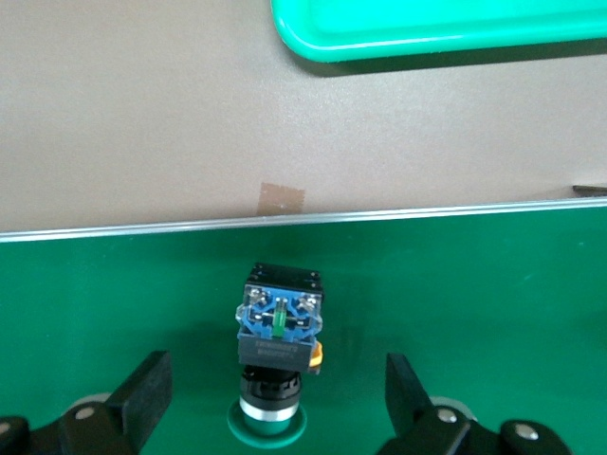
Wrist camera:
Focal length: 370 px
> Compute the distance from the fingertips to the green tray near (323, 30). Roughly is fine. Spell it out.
One hundred eighty-nine millimetres
